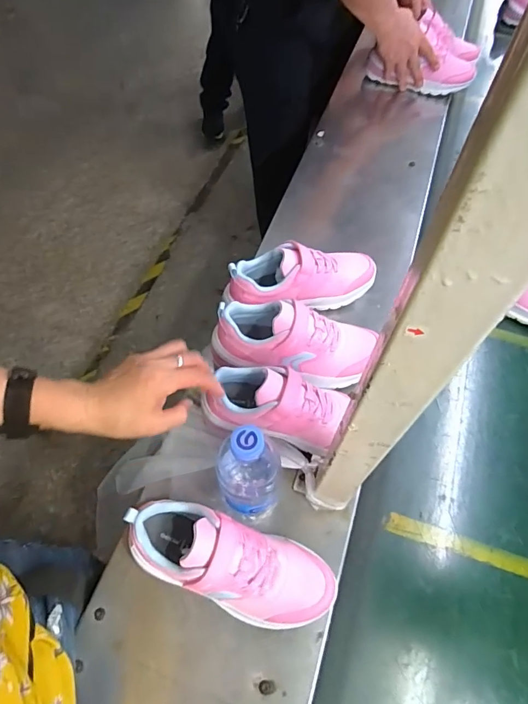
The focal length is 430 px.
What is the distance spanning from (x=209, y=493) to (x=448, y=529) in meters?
0.323

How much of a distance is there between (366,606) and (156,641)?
0.849 ft

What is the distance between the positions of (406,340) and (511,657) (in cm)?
51.8

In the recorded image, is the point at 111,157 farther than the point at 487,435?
Yes

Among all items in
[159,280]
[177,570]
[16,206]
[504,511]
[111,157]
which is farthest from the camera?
[111,157]

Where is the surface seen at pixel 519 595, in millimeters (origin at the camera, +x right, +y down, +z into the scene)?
(321, 306, 546)

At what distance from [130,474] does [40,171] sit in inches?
85.01

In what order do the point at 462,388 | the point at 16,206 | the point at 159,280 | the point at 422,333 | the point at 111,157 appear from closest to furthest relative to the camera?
the point at 422,333 → the point at 462,388 → the point at 159,280 → the point at 16,206 → the point at 111,157

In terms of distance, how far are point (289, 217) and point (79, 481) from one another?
1.045 meters

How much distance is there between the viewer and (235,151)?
218.3 centimetres

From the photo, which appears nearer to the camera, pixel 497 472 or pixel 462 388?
pixel 497 472

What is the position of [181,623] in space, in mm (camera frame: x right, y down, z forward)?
(-96, 316, 506)

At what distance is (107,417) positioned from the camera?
41.8 centimetres

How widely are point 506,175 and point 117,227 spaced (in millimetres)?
2015

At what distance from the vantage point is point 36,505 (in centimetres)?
134.5

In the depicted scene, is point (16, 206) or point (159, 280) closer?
point (159, 280)

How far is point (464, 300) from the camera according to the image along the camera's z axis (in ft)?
0.606

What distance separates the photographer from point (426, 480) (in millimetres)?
616

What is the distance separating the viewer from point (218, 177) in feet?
6.759

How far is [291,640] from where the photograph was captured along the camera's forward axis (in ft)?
1.611

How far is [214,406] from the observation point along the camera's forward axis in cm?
55.2

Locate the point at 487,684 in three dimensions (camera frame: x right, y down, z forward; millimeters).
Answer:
(259, 385, 503)

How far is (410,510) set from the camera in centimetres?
59.5
